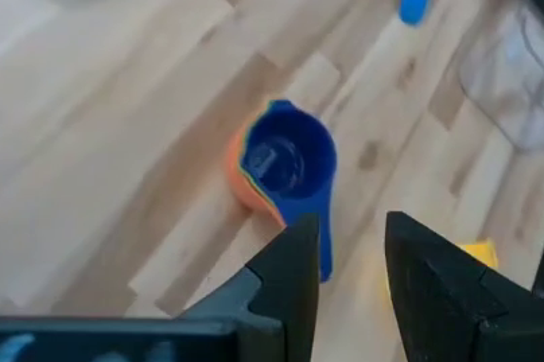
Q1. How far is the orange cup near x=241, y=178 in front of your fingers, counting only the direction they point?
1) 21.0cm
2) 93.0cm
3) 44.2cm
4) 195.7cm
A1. 1

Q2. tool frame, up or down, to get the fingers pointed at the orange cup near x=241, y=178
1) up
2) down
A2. 2

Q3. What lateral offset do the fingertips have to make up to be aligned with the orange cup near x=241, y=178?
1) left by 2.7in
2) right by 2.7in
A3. 1

